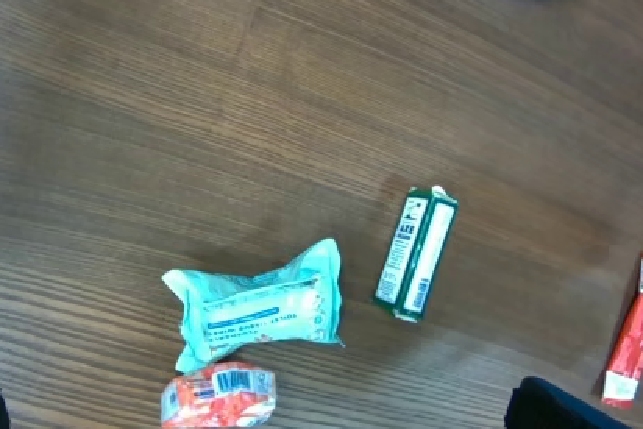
Input: Between saying the orange packet at column 222, row 397 is on the photo's right and saying it is on the photo's left, which is the mistake, the second or the first?
Output: the first
Input: If the camera pans left, does the orange packet at column 222, row 397 leave the frame later or earlier than whatever is at the centre right now?
Output: later
Input: Turn the image upside down: which of the orange packet at column 222, row 397 or the teal packet at column 278, row 304 would now appear lower?
Output: the teal packet
